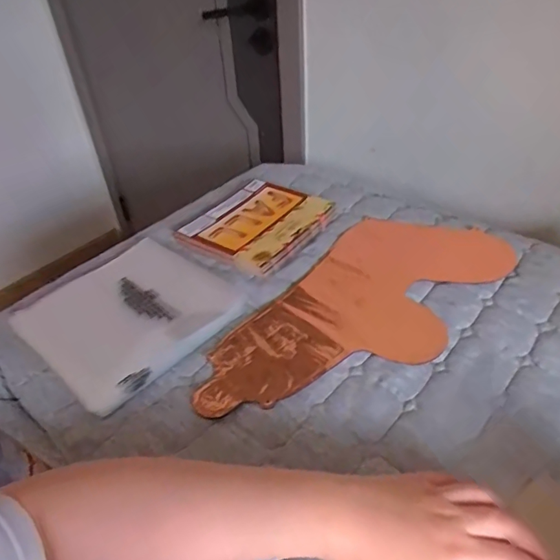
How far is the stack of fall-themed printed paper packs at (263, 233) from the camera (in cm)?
70.2
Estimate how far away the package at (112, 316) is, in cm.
55.7
